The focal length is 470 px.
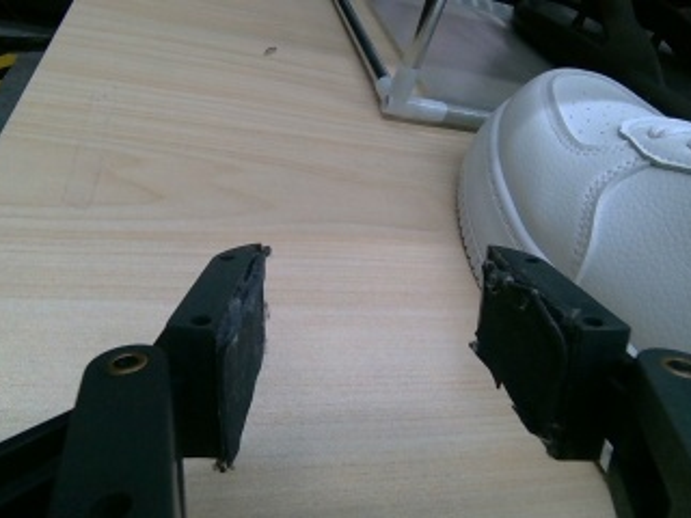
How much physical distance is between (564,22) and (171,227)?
440 millimetres

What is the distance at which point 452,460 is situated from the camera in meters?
0.13

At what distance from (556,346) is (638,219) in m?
0.09

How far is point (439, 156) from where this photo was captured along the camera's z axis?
24.9 centimetres

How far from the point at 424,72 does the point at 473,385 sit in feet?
0.75

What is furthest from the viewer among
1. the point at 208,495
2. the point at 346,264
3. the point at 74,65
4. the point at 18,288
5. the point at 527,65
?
the point at 527,65

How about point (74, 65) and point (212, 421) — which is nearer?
point (212, 421)

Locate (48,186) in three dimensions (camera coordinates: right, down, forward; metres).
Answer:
(-0.105, -0.026, 0.163)

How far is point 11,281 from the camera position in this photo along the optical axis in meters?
0.13

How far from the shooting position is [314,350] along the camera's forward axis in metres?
0.15

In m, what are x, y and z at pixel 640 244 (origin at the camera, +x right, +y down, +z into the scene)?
(0.085, -0.004, 0.136)

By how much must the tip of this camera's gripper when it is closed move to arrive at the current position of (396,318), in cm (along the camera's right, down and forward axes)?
(1.1, 1.3, 5.0)

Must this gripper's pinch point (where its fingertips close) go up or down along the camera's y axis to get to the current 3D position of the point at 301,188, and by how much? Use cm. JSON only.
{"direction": "up", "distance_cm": 3.7}

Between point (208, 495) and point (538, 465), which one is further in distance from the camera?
point (538, 465)

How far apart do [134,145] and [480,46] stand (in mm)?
301

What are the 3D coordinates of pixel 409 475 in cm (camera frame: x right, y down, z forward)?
(1.7, 5.8, 12.6)

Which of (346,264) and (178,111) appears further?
(178,111)

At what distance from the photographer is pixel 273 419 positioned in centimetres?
12.7

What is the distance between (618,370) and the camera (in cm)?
7.4

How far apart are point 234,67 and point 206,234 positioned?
13.5 centimetres

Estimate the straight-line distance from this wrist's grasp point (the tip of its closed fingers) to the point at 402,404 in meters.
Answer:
0.05

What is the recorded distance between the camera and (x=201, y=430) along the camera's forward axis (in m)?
0.07

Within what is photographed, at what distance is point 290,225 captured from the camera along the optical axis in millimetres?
182

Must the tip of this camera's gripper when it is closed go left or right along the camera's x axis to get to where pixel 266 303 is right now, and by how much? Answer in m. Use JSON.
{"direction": "left", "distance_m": 0.032}

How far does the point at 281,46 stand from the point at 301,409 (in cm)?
24.3

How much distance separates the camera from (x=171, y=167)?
18.8 cm

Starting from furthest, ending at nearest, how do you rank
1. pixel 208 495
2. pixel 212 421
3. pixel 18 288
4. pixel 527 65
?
pixel 527 65
pixel 18 288
pixel 208 495
pixel 212 421
